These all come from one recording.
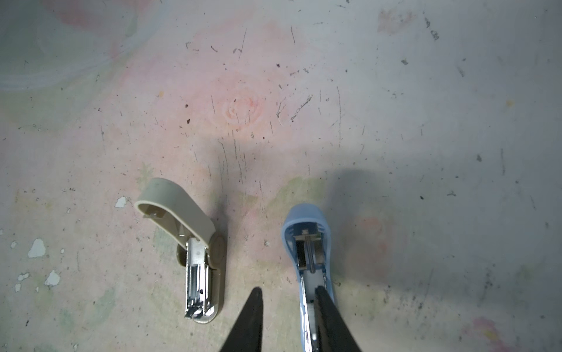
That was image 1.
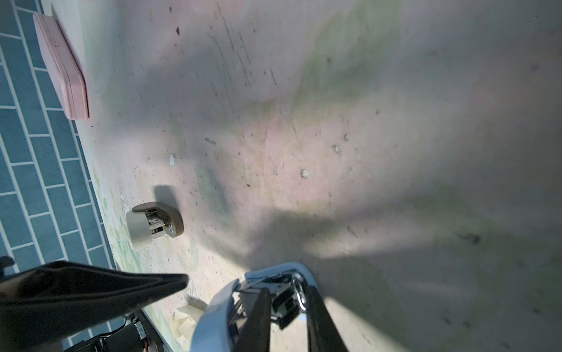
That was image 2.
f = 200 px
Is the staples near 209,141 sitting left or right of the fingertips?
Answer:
left
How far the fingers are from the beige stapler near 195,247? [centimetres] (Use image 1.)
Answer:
8.8
